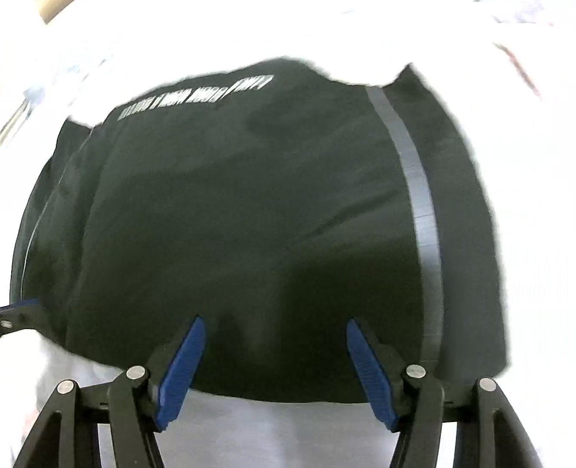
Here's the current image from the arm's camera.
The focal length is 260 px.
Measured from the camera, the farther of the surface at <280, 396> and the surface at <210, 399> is the surface at <210, 399>.
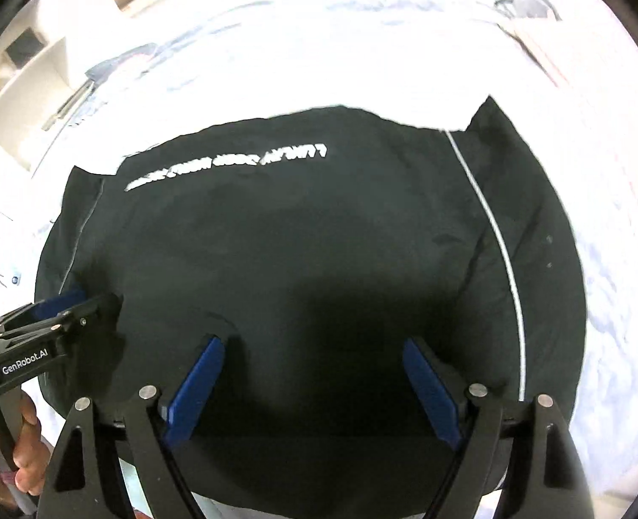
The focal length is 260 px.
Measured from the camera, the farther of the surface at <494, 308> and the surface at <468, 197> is the surface at <468, 197>.
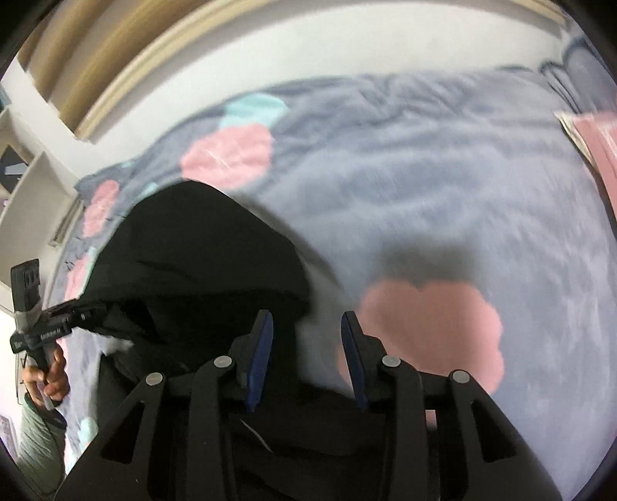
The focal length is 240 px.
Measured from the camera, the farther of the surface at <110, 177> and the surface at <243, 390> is the surface at <110, 177>.
